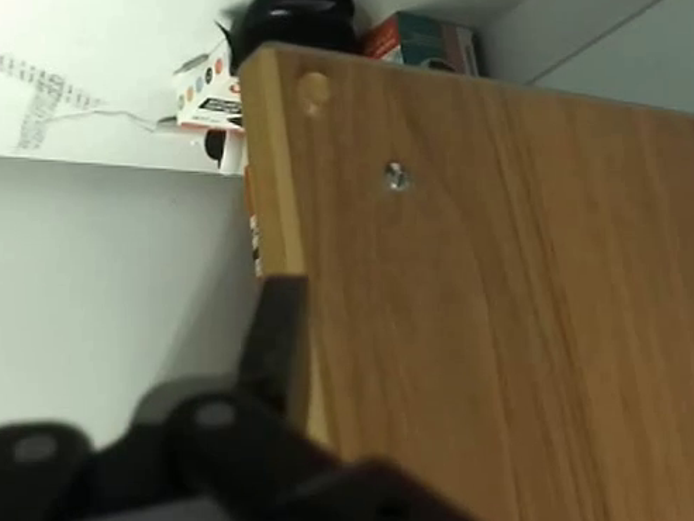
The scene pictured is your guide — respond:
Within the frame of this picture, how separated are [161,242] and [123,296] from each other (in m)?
0.111

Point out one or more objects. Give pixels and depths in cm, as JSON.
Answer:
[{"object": "tall white panel", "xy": [10, 309], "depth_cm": 151.2}, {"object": "green-and-red box", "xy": [423, 41], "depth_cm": 127.3}, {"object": "black container", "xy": [299, 9], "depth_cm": 117.6}, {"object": "small metal fastener", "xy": [397, 176], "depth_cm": 28.2}, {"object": "cabinet door", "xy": [587, 265], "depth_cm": 31.3}]

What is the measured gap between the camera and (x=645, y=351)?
315 millimetres

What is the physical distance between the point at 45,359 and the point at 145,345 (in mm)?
156

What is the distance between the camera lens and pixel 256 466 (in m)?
0.108

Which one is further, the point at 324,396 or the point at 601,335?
the point at 601,335

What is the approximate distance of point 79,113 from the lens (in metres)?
1.411

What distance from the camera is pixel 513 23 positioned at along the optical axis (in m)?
1.241

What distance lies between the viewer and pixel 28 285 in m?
1.536

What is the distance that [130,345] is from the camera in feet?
5.248

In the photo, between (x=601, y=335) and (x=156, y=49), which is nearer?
(x=601, y=335)

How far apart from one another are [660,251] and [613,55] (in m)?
0.821

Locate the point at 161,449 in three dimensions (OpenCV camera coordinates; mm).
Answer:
(-20, 21, 116)

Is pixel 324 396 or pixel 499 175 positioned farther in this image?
pixel 499 175

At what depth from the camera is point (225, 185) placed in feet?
5.756

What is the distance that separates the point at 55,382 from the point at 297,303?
144.7cm

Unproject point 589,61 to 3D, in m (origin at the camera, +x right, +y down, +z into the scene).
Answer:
(0.271, -0.223, 1.134)

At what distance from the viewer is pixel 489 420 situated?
0.898 ft
